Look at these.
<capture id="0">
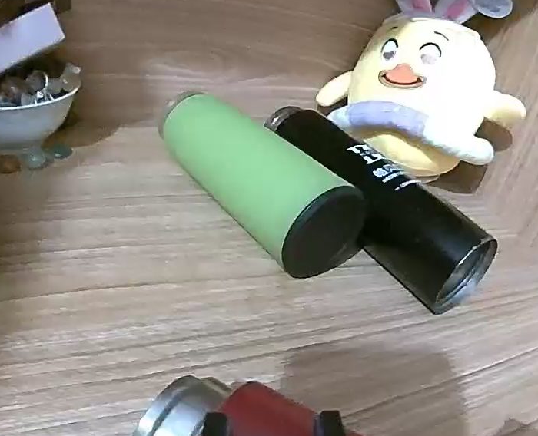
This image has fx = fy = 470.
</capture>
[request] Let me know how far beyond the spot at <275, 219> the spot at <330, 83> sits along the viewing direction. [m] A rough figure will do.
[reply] 0.26 m
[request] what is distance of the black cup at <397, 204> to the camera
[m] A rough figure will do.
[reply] 0.31 m
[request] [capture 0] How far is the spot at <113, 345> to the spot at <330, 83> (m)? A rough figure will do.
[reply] 0.41 m
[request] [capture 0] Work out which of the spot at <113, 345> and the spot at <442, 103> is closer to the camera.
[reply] the spot at <113, 345>
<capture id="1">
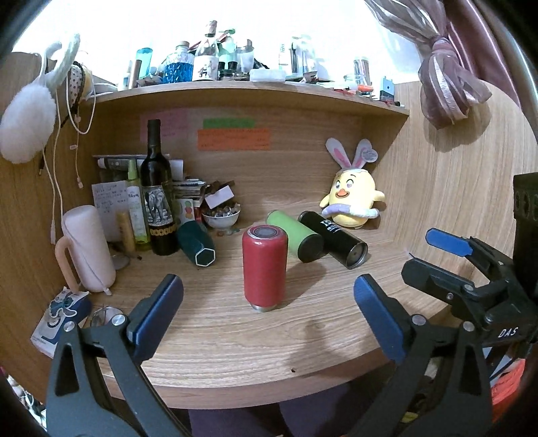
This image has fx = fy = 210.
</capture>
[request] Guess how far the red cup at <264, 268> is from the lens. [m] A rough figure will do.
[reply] 0.26 m
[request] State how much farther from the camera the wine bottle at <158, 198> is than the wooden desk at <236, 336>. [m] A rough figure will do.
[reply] 0.13 m
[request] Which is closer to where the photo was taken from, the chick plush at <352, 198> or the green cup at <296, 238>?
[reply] the green cup
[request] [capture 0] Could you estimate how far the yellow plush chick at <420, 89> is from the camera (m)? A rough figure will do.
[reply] 0.43 m
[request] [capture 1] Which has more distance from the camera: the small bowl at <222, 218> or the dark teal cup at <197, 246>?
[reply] the small bowl
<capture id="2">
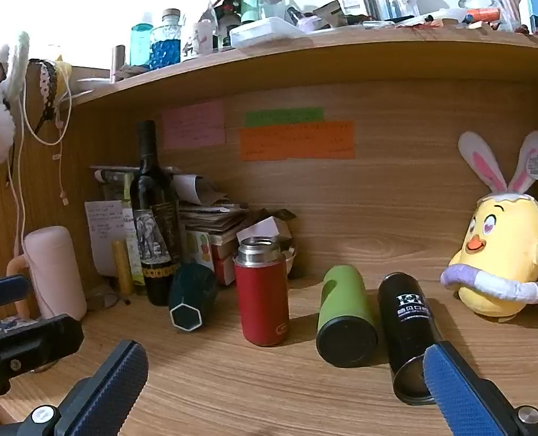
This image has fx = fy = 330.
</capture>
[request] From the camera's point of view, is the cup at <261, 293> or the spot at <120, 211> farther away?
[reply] the spot at <120, 211>
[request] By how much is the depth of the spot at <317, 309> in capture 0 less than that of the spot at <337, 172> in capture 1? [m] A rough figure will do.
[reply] 0.34 m
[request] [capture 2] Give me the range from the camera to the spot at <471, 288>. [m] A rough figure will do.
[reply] 0.36 m
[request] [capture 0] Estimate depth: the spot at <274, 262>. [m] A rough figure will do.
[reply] 0.31 m
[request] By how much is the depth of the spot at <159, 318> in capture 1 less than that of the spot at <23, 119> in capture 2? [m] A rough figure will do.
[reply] 0.34 m
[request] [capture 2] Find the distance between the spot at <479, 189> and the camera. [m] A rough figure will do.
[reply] 0.47 m
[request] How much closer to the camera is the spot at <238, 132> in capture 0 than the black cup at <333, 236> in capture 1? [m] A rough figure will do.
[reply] 0.11 m
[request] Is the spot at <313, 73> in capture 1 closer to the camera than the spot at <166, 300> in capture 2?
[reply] yes
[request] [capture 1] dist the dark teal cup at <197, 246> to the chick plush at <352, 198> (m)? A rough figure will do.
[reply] 0.42 m
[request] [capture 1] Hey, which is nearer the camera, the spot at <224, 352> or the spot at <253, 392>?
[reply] the spot at <253, 392>
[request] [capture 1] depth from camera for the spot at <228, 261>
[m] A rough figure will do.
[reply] 0.42 m
